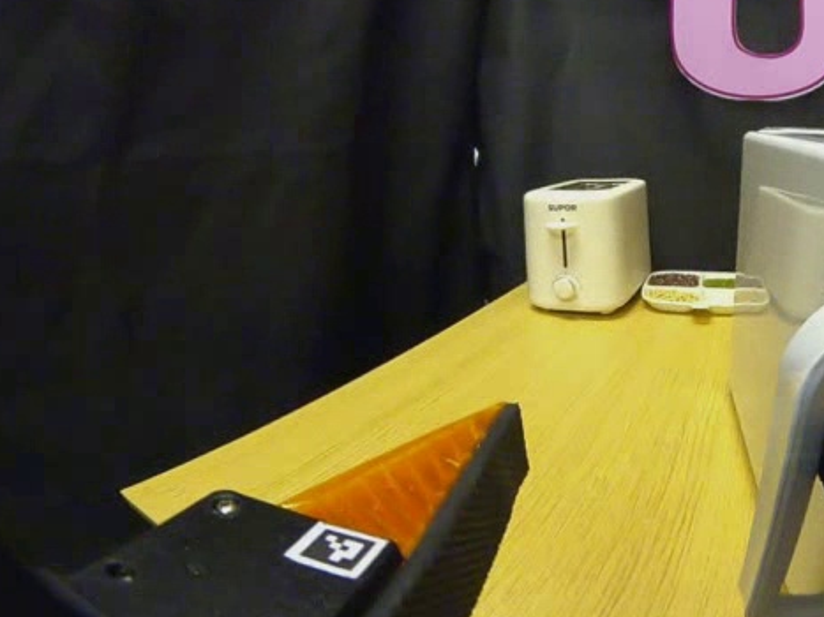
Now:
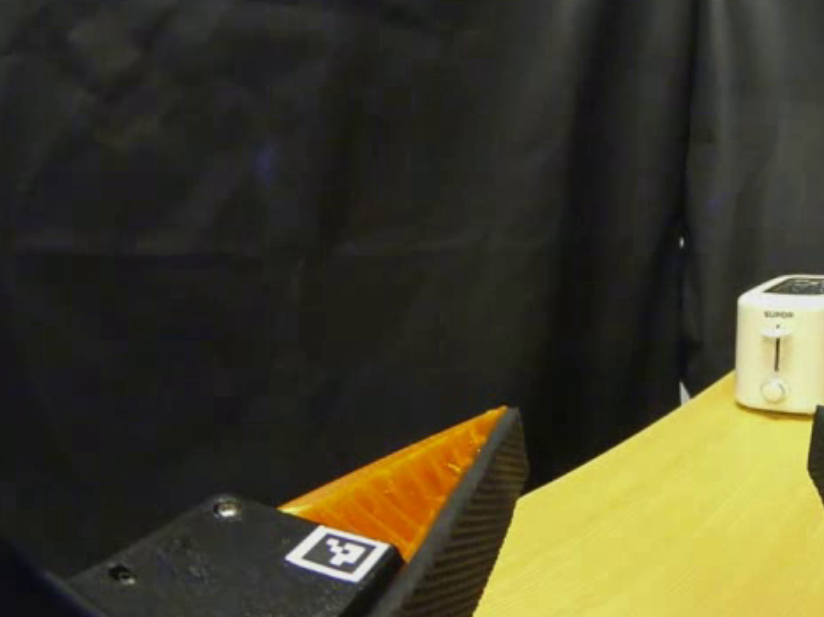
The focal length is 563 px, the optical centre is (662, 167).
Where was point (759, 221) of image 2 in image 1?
[548, 124]
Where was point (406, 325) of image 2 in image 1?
[204, 230]
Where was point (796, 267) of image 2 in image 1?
[586, 169]
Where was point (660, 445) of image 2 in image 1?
[455, 344]
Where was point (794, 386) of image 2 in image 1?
[585, 284]
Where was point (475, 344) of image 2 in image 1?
[271, 252]
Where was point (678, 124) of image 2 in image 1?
[469, 38]
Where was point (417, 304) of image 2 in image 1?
[213, 208]
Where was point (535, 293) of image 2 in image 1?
[326, 200]
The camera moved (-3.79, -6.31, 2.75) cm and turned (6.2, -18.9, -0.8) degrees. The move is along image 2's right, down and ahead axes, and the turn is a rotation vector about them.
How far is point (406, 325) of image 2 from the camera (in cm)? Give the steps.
Same point in image 1: (204, 230)
Lens distortion: too large to triangulate
Depth by eye ~ 51.5 cm
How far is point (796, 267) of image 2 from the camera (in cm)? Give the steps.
Same point in image 1: (586, 169)
Lens distortion: too large to triangulate
Depth by eye ~ 85.5 cm
